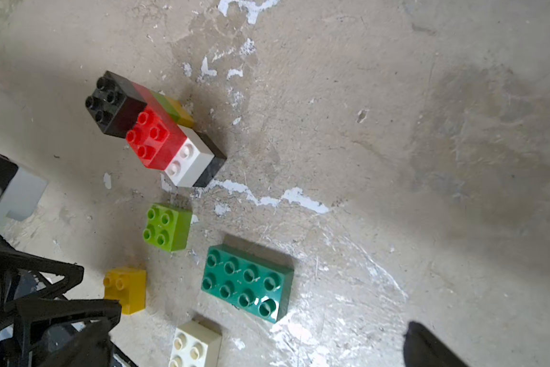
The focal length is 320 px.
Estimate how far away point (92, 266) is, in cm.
33.1
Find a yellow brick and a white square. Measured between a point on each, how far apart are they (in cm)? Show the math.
Yellow brick: pixel (125, 280), depth ≈ 28.0 cm
White square: pixel (196, 342), depth ≈ 24.3 cm
Difference across the image ≈ 7.4 cm
Depth difference = 28.0 − 24.3 = 3.7 cm
Distance = √(difference across the image² + depth difference²) = √(7.4² + 3.7²) = 8.3 cm
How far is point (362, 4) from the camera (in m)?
0.23
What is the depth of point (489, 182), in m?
0.19
